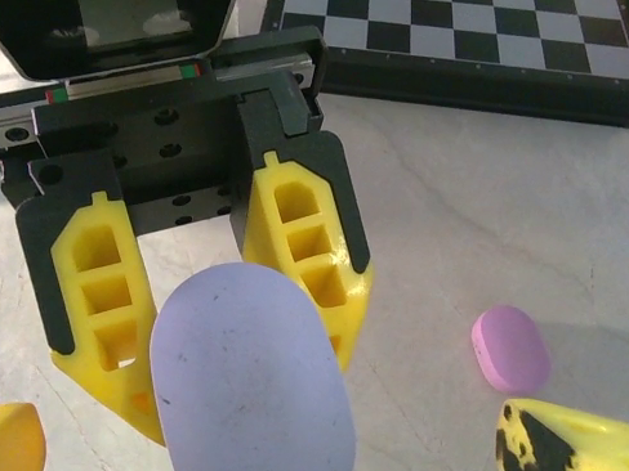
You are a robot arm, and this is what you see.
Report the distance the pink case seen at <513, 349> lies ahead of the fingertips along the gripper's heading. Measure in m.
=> 0.201 metres
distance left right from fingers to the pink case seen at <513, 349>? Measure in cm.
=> right: 16.6 centimetres
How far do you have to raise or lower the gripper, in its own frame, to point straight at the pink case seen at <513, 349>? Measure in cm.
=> down: 14.2 centimetres
